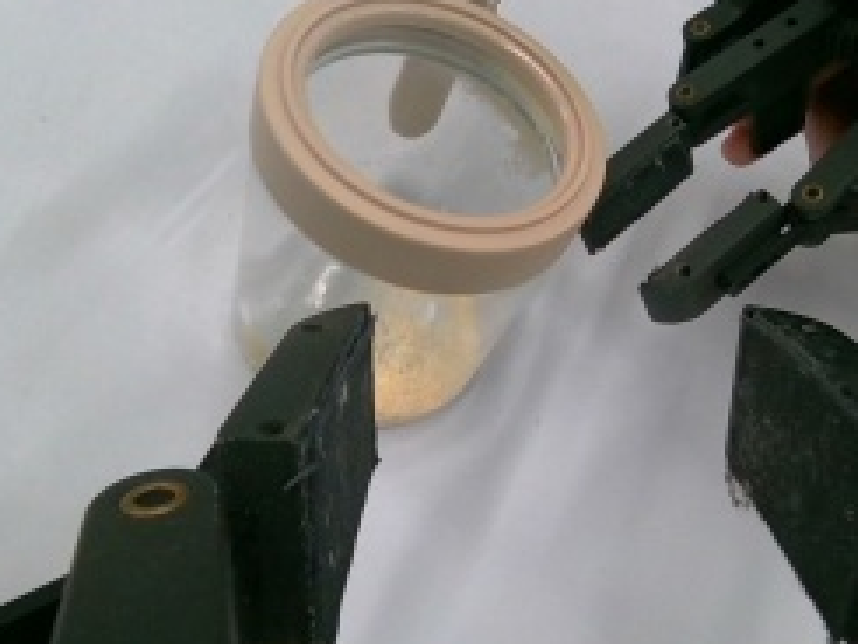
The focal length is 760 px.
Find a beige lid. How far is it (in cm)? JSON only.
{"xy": [432, 250], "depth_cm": 15.2}
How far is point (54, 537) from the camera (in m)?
0.185
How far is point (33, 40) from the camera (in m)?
0.252
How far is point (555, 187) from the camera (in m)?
0.171
